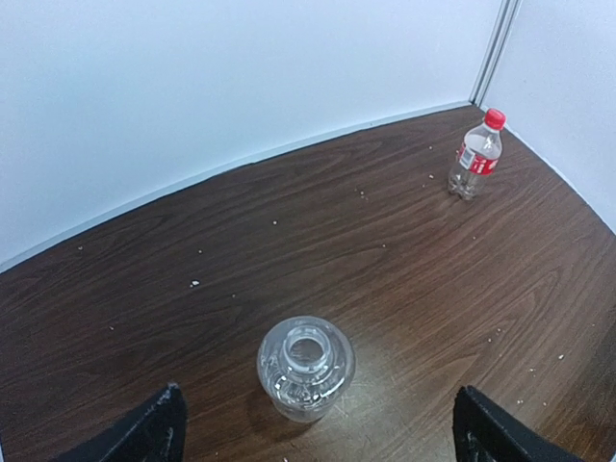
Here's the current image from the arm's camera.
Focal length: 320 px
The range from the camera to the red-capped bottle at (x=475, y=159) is 43 cm.
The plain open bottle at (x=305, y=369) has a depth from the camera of 18 cm.
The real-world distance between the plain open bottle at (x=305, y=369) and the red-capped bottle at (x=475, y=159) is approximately 39 cm.
